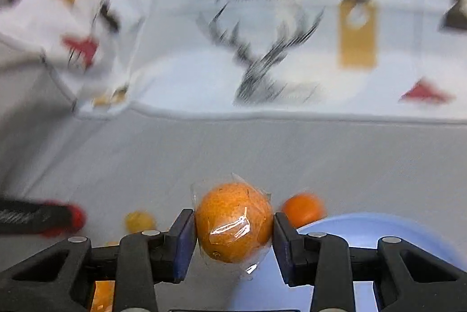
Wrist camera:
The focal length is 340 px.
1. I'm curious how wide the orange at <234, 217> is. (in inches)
Approximately 1.2in
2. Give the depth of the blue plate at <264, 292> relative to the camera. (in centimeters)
Approximately 24.4cm
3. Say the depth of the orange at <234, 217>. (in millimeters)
Approximately 127mm
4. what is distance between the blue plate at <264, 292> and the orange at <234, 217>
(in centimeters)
Approximately 15.0cm
